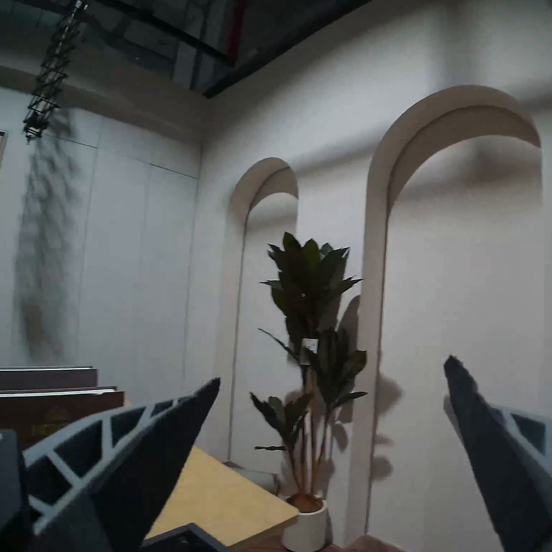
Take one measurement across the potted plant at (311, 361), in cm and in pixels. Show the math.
Real size ≈ 150.8 cm
Edges: (290, 550), (324, 245)
Size in pixels = √((324 − 290)² + (550 − 245)²) = 307 px
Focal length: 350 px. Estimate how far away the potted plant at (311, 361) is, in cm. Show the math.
Distance from the camera = focal length × real size / size in pixels = 350 × 150.8 / 307 = 171.9 cm
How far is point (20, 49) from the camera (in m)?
1.722
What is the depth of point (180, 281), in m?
2.744
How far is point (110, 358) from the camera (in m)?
2.339
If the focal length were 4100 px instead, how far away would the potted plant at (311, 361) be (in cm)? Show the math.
Distance from the camera = focal length × real size / size in pixels = 4100 × 150.8 / 307 = 2013.9 cm
